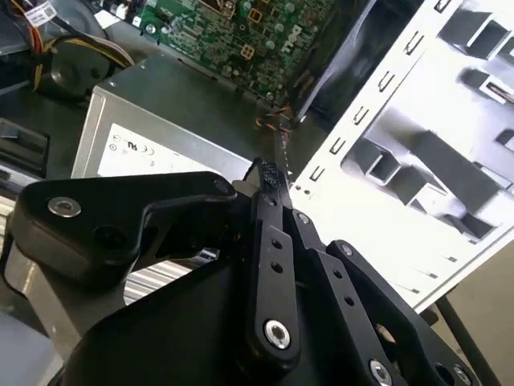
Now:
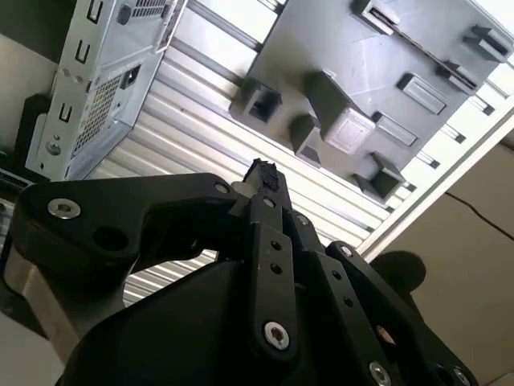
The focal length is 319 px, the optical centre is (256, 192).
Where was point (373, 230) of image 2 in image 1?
[454, 260]
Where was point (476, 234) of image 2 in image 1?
hidden
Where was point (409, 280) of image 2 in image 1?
hidden
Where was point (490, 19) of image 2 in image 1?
out of view
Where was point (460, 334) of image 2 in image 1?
[495, 334]
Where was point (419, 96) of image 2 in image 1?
out of view
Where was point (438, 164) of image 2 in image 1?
out of view
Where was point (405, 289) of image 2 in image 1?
hidden
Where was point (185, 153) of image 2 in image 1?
hidden
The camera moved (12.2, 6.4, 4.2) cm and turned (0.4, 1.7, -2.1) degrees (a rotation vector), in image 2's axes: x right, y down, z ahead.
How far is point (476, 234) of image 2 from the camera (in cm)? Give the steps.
Match in image 1: hidden, so can't triangulate
Depth ≈ 148.2 cm
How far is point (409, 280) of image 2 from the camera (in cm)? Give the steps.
Match in image 1: hidden, so can't triangulate
Depth ≈ 161.0 cm
